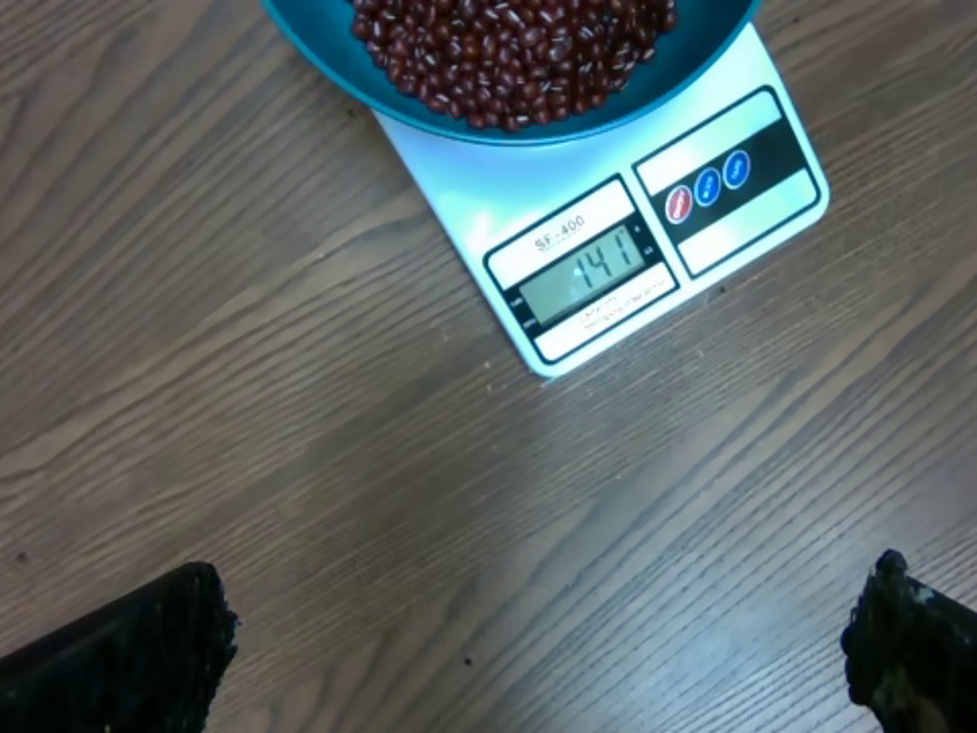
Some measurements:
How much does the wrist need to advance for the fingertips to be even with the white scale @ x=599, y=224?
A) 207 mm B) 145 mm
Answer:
A
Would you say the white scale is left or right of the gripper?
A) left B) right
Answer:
B
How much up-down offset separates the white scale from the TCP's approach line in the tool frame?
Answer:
up 3 mm
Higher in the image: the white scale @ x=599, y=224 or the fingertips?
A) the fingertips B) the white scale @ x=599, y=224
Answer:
B
